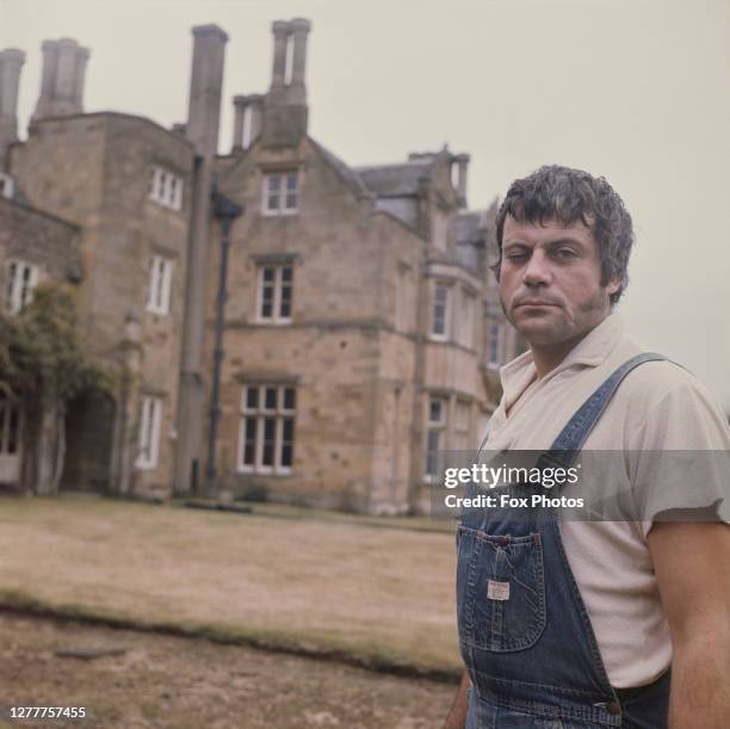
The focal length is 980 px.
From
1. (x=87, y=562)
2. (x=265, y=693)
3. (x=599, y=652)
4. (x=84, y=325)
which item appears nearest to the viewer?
(x=599, y=652)

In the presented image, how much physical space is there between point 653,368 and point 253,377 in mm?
20761

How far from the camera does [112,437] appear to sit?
62.2 feet

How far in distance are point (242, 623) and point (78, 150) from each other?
15.5m

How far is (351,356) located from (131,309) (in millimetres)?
4792

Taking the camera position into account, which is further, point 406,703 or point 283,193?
point 283,193

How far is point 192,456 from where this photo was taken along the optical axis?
22109 mm

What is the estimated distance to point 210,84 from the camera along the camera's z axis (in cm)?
2255

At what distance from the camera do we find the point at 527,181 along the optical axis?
1706 millimetres

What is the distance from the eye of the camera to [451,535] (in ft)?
50.8

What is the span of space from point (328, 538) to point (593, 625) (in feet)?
38.9

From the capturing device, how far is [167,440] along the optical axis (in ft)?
68.2

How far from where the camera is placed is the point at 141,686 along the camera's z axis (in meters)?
4.98

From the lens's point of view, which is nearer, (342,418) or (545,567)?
(545,567)

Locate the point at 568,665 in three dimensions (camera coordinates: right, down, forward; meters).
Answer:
(0.32, 0.48, 1.56)

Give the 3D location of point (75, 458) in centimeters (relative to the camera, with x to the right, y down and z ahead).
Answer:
(-564, 184, 1909)

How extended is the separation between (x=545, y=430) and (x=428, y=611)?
255 inches

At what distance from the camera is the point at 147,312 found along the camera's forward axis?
20234 mm

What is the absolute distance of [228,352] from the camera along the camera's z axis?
22.4 metres

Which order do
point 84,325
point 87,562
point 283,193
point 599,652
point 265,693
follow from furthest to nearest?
1. point 283,193
2. point 84,325
3. point 87,562
4. point 265,693
5. point 599,652

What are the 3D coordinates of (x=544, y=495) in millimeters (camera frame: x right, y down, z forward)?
(292, 213, 1591)

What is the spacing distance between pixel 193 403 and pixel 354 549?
423 inches
